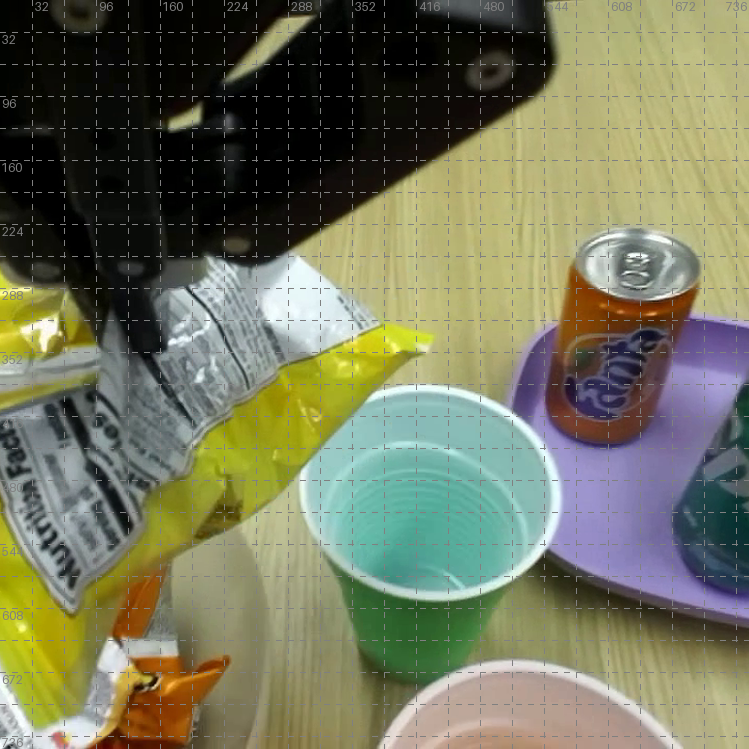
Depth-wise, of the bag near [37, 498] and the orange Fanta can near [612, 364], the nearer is the bag.
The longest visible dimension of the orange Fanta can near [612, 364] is 11.9 centimeters.
